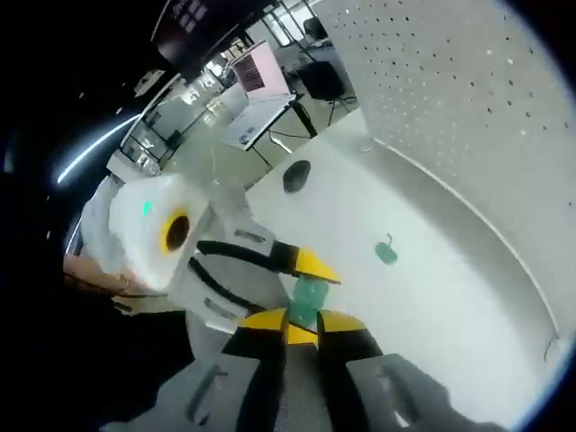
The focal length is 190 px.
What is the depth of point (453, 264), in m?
0.23
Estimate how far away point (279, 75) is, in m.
0.49
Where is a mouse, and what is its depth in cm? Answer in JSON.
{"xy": [294, 177], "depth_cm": 48.0}
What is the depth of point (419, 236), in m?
0.29
